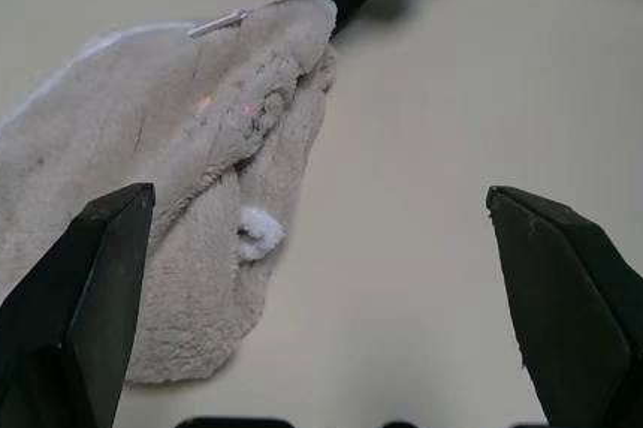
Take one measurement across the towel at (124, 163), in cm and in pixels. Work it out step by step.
Actual size ≈ 13.0 cm
Endpoints: (1, 125), (290, 216)
Size in pixels = √((290 - 1)² + (216 - 125)²) = 303 px
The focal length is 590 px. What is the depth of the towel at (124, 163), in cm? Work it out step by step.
Depth = focal length × actual size / size in pixels = 590 × 13.0 / 303 = 25.3 cm
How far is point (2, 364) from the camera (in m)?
0.07
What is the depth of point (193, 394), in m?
0.20
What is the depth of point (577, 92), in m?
0.28
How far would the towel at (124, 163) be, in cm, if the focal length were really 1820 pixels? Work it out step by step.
Depth = focal length × actual size / size in pixels = 1820 × 13.0 / 303 = 78.1 cm
